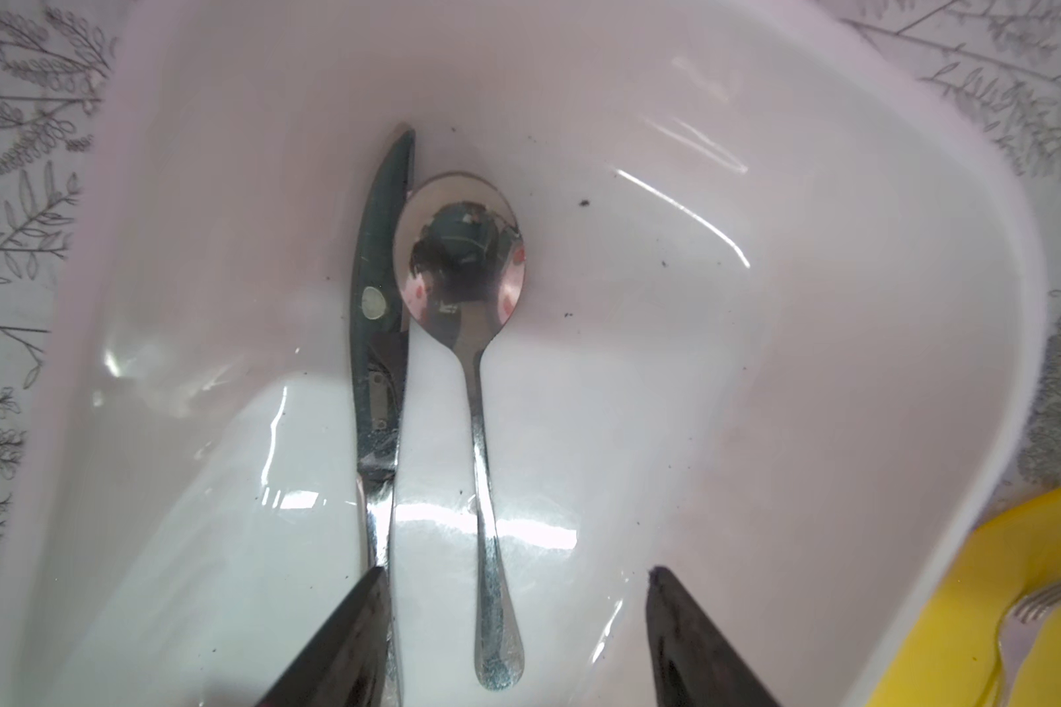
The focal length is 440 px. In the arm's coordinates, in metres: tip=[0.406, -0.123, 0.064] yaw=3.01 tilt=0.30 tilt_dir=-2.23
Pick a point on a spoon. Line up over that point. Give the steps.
Spoon: pixel (478, 402)
Spot straight below the gripper: (491, 468)
Error right in the picture ≈ -0.004 m
Error up in the picture ≈ 0.022 m
Picture right, in the arm's axes = (cos(yaw), sin(yaw)) = (cos(3.01), sin(3.01)) = (-0.991, 0.131)
Picture up, in the arm's axes = (-sin(yaw), cos(yaw)) = (-0.131, -0.991)
Move = error right × picture right + error up × picture up = -0.004 × (-0.991, 0.131) + 0.022 × (-0.131, -0.991) = (0.001, -0.022) m
Target = tip + move = (0.406, -0.123) + (0.001, -0.022) = (0.407, -0.145) m
Length of the move = √(0.001² + (-0.022)²) = 0.022 m
Lined up already (within 0.02 m)? 0.022 ≥ 0.02, so no
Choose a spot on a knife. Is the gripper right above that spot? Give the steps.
Knife: pixel (378, 333)
Spot straight below the gripper: (491, 468)
Error right in the picture ≈ -0.033 m
Error up in the picture ≈ 0.044 m
Picture right, in the arm's axes = (cos(yaw), sin(yaw)) = (cos(3.01), sin(3.01)) = (-0.991, 0.131)
Picture up, in the arm's axes = (-sin(yaw), cos(yaw)) = (-0.131, -0.991)
Move = error right × picture right + error up × picture up = -0.033 × (-0.991, 0.131) + 0.044 × (-0.131, -0.991) = (0.027, -0.048) m
Target = tip + move = (0.406, -0.123) + (0.027, -0.048) = (0.433, -0.171) m
Length of the move = √(0.027² + (-0.048)²) = 0.055 m
Lined up (within 0.02 m)? 0.055 ≥ 0.02, so no
